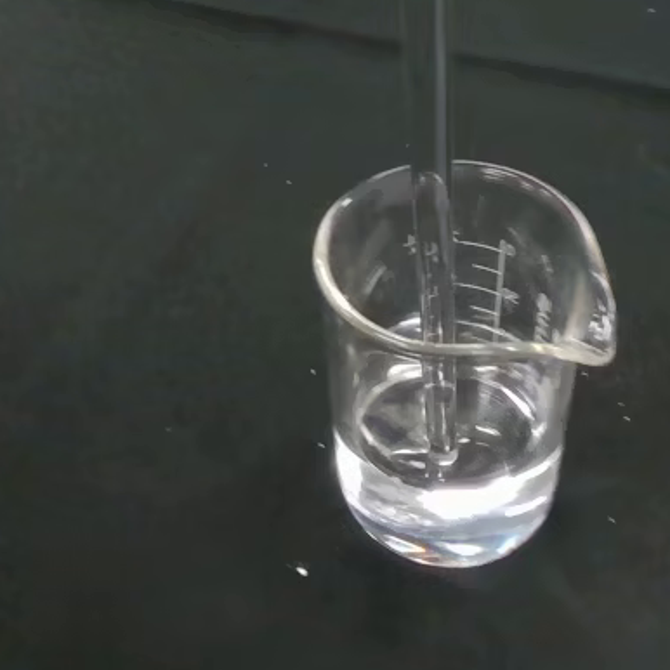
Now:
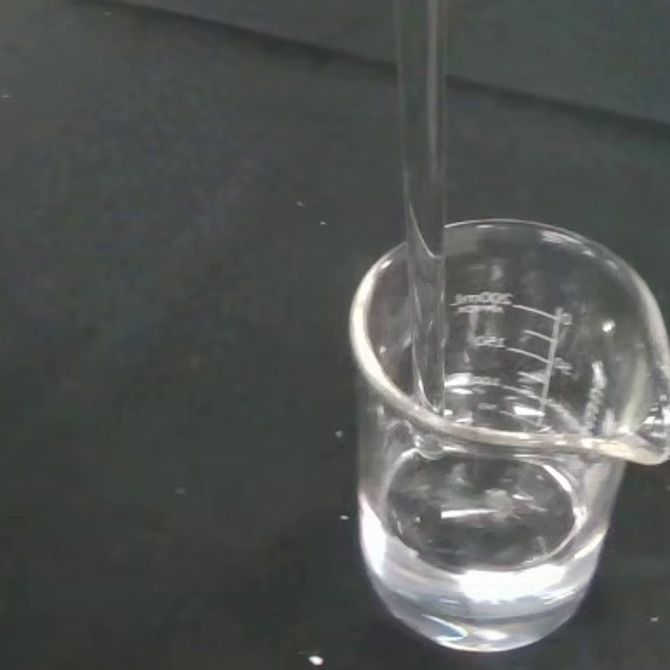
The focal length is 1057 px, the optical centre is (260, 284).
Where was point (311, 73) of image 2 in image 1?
[273, 46]
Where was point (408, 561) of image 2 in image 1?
[382, 484]
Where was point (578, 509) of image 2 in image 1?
[536, 428]
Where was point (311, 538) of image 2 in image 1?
[292, 469]
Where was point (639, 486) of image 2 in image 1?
[591, 411]
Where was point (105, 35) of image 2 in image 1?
[72, 17]
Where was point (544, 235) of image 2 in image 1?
[485, 172]
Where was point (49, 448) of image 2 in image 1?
[41, 401]
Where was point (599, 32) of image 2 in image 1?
out of view
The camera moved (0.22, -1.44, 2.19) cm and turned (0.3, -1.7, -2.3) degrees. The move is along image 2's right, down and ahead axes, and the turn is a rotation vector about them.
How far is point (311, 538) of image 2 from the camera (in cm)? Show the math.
Same point in image 1: (292, 469)
Lens distortion: small
Corrected for the turn = (292, 469) rotated by (-0.3, 1.7, 2.3) degrees = (316, 477)
Disparity in y = 477 - 538 = -61 px
Pixels from centre = 477 - 284 = 193 px
Depth = (focal length * move down - pixels from centre * move ahead) / disparity = (1057 * (-1.44) - 193 * 2.19) / (-61) = (-1522.08 - 422.67) / (-61) = -1944.75 / (-61) = 31.9 cm
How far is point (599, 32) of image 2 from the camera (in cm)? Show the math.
Same point in image 1: out of view, so can't triangulate
Depth: about 47.9 cm
